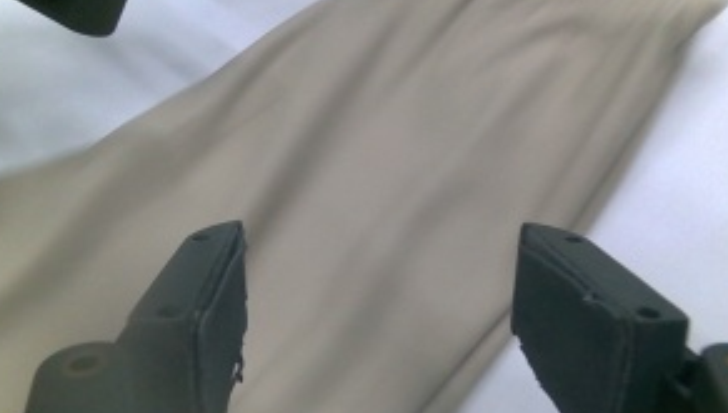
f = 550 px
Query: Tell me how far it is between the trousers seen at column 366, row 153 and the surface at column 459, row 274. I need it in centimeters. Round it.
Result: It's about 6 cm.
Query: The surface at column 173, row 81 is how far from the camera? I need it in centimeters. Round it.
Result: I'd estimate 24 cm.
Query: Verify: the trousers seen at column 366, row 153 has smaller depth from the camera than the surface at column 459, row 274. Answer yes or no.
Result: no
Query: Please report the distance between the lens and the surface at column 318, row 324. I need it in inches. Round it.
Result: Around 6 in.
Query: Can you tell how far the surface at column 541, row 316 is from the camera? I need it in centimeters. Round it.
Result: 8 cm from the camera.
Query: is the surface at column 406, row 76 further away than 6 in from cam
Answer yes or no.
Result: yes
